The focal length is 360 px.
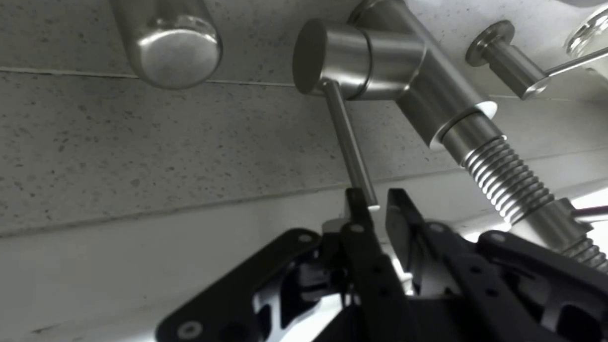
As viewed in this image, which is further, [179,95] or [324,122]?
[324,122]

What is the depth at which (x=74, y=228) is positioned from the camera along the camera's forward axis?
0.166 m

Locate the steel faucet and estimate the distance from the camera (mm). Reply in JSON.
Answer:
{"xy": [435, 99], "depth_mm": 225}

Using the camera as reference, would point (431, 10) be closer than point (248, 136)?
No

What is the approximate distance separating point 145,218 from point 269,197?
71 mm

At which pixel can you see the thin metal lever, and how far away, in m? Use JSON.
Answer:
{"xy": [347, 138], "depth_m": 0.185}

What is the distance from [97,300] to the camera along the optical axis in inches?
6.00

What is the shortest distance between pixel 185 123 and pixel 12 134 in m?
0.085

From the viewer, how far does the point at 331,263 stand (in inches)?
4.75

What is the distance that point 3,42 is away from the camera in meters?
0.190

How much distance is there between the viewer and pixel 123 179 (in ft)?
0.620

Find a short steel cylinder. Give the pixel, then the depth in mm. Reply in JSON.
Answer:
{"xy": [179, 55], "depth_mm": 160}

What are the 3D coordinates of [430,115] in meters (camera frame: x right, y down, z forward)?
(0.079, -0.034, 0.226)

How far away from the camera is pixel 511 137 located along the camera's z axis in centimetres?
41.5

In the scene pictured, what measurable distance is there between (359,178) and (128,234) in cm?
11.3

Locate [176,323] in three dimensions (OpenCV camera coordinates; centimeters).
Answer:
(-2.9, 3.5, 8.3)

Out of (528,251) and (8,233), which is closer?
(528,251)

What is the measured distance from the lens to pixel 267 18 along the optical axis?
242 mm

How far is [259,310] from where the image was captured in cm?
9.4

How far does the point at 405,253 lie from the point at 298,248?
0.048 m
